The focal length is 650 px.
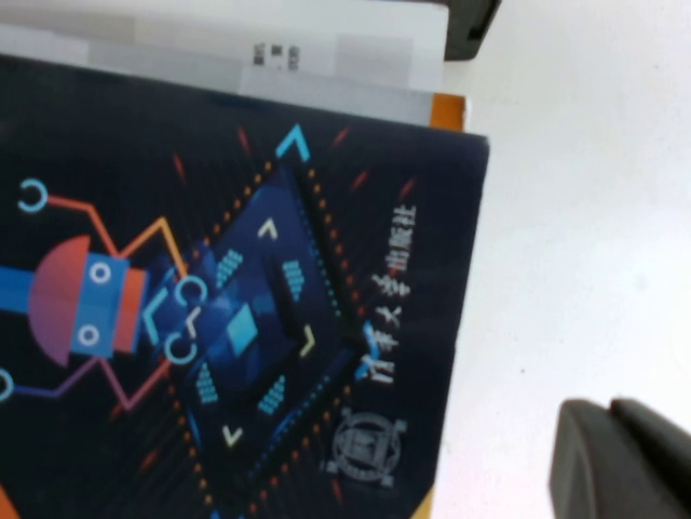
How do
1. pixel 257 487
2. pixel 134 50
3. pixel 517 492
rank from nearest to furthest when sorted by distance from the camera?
pixel 257 487
pixel 134 50
pixel 517 492

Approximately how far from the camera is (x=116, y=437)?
132 millimetres

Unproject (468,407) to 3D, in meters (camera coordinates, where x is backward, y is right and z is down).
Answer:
(-0.205, 0.039, 0.042)

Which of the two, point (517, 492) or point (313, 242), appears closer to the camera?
point (313, 242)

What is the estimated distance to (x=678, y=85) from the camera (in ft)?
0.696

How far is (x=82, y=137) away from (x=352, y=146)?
2.17 inches

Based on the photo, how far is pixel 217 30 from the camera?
0.165 meters

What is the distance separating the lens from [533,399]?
0.672 feet

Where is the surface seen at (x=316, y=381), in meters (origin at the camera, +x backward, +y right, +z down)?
(-0.131, -0.005, 0.021)

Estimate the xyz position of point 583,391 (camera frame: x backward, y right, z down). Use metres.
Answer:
(-0.205, 0.074, 0.037)

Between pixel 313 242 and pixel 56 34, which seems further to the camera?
pixel 56 34

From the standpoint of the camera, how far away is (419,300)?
0.432 ft

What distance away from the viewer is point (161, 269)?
133 mm

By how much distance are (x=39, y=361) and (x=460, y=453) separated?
12.7 cm

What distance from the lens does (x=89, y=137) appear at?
13.5 centimetres

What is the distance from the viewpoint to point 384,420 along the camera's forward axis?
0.429ft

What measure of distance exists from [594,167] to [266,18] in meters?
0.113

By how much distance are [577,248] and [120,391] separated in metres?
0.145

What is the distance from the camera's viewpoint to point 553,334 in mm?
206

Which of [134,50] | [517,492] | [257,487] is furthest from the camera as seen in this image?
[517,492]

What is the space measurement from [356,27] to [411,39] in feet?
0.046

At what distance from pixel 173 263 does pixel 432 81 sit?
3.08 inches

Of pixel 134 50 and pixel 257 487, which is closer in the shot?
pixel 257 487
